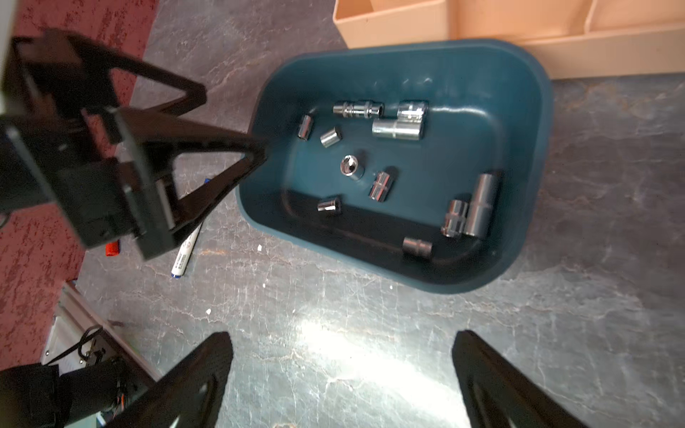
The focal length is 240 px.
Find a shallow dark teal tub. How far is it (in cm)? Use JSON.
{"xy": [481, 82], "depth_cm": 19.0}
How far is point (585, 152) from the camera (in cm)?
18.2
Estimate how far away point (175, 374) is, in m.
0.07
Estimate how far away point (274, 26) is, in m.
0.36
